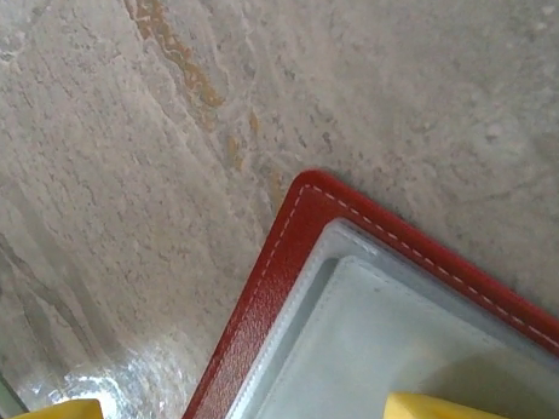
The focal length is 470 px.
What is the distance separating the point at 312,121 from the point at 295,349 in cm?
5.4

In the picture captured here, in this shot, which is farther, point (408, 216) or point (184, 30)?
point (184, 30)

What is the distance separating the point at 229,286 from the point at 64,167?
7.6cm

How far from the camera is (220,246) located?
127 millimetres

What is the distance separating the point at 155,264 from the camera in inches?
5.65

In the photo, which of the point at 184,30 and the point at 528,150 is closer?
the point at 528,150

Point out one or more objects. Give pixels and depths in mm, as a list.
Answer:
- pocket (358,407): 105 mm

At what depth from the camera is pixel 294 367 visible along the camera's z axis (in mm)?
114

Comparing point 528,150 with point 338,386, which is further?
point 338,386

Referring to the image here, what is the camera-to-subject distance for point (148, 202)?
0.458 ft

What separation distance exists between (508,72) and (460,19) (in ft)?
0.041

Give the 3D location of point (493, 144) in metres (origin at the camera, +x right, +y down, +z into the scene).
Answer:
(0.038, -0.011, 0.088)

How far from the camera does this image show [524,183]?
0.283 feet

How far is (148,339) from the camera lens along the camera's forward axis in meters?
0.153

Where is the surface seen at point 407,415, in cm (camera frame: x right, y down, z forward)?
(2.2, 3.6, 8.3)

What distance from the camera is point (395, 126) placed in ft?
0.316

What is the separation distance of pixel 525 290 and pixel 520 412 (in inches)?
0.91

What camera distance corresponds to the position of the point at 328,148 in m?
0.105
